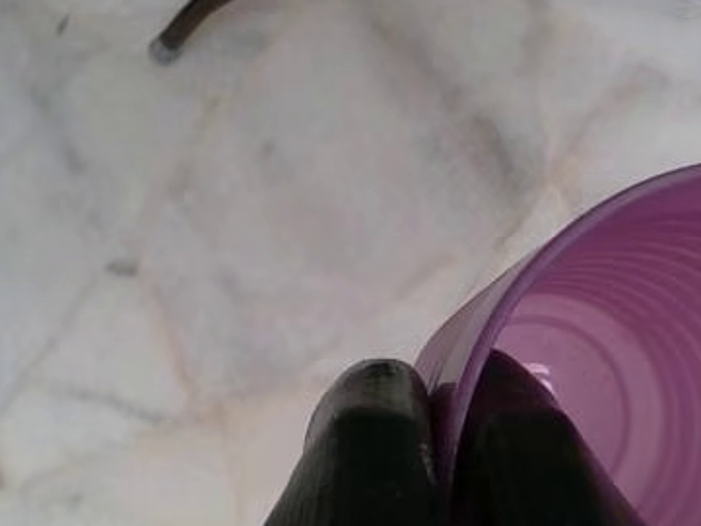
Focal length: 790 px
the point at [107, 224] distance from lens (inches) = 32
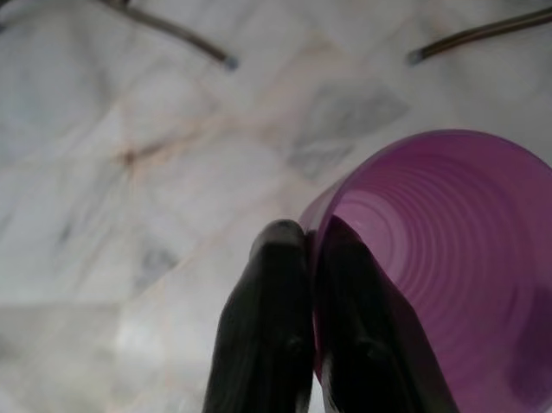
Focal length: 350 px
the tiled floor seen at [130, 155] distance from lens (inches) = 32
